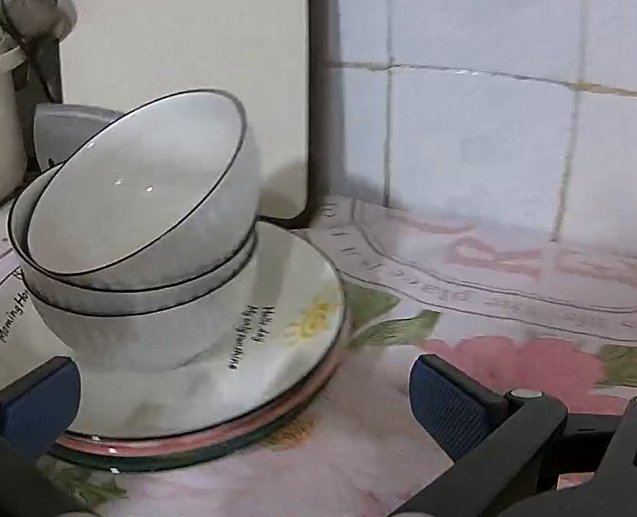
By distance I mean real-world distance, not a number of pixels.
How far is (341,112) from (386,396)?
264 mm

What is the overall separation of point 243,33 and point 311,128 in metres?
0.10

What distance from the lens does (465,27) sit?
0.41 m

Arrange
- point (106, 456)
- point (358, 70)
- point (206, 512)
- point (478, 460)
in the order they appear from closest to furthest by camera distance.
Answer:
point (478, 460) → point (106, 456) → point (206, 512) → point (358, 70)

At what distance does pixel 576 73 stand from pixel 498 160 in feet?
0.32

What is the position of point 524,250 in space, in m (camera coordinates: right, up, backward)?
(0.168, 0.005, -0.444)

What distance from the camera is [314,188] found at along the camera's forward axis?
0.47 meters

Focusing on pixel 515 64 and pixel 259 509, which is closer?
pixel 259 509

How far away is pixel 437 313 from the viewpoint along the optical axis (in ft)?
1.24

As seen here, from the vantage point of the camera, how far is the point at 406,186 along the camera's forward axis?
494mm

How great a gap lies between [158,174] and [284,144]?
18.2 cm

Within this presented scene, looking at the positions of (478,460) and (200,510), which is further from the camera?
(200,510)

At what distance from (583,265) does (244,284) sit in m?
0.29

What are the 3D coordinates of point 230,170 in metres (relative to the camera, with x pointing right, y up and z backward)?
(-0.036, 0.036, -0.231)

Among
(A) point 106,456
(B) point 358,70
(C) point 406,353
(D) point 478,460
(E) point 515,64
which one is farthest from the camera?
(B) point 358,70

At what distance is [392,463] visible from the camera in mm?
272

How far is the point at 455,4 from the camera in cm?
40.1

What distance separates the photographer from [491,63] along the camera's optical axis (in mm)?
415

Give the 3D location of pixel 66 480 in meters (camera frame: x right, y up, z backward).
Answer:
(-0.124, -0.115, -0.254)

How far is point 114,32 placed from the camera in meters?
0.47

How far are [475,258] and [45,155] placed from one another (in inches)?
17.03

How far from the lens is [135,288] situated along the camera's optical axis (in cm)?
22.4

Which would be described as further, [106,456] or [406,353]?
[406,353]
